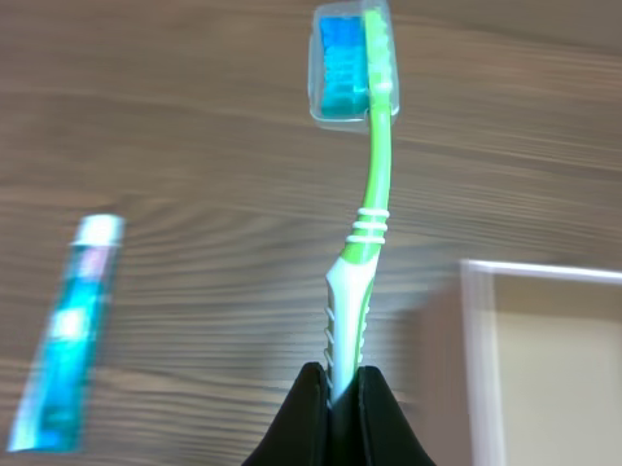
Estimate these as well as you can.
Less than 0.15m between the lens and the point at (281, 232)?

No

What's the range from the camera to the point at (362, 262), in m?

0.091m

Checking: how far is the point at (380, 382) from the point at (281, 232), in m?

0.249m

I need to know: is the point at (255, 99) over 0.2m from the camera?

Yes

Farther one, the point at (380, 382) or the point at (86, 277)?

The point at (86, 277)

